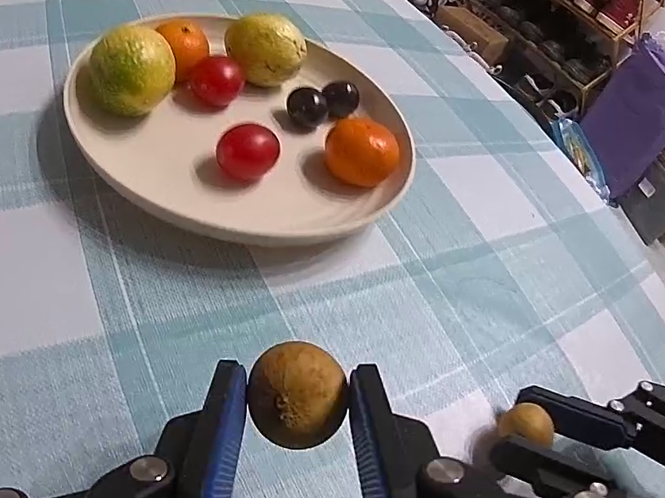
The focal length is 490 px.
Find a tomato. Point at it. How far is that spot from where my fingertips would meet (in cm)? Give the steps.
Where the fingertips would meet: at (296, 376), depth ≈ 13.1 cm
Tomato: at (246, 152), depth ≈ 23.0 cm
Forward = object depth − fingertip depth = 23.0 − 13.1 = 9.9 cm
Right of the fingertips ≈ -2.4 cm
Down from the fingertips ≈ -8.1 cm
Total distance = √(forward² + right² + down²) = √(9.9² + (-2.4)² + (-8.1)²) = 13.0 cm
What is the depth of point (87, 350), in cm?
17.1
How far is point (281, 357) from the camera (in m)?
0.123
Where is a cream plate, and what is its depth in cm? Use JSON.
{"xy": [158, 159], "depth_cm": 23.9}
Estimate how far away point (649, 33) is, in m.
1.141
